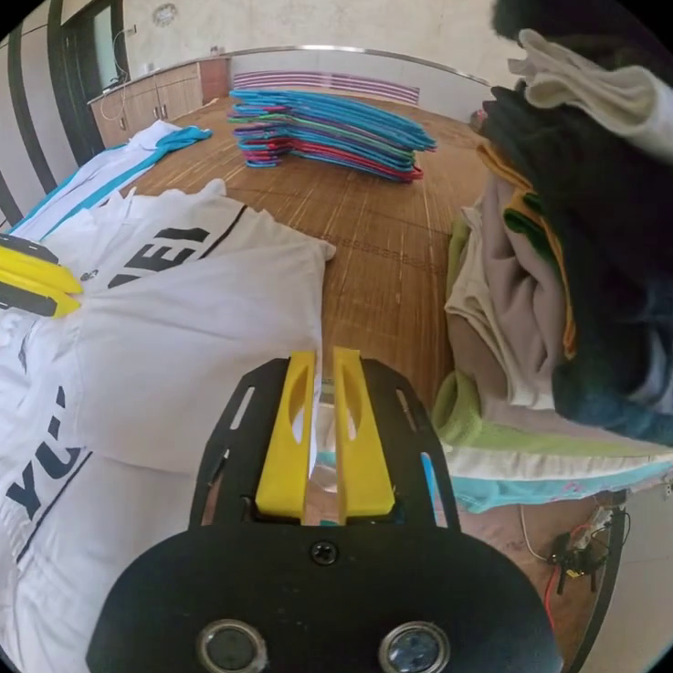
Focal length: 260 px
Find the depth of point (177,196). Round it.
Answer: Around 12 inches
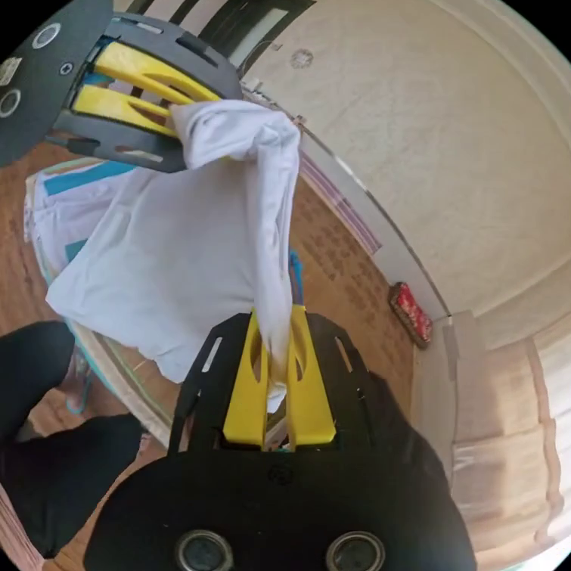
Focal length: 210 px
Find the depth of point (414,329). Round it.
Answer: Around 63 inches
